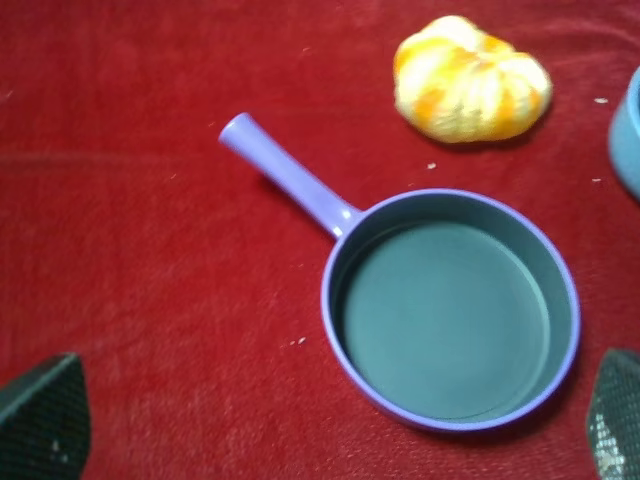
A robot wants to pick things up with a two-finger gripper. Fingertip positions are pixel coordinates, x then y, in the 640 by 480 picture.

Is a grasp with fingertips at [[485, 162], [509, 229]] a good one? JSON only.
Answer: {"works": false, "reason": "finger_hits_object"}

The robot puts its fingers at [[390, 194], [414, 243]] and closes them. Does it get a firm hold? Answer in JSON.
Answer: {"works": true}

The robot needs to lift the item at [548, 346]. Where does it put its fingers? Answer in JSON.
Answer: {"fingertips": [[381, 188], [407, 256]]}

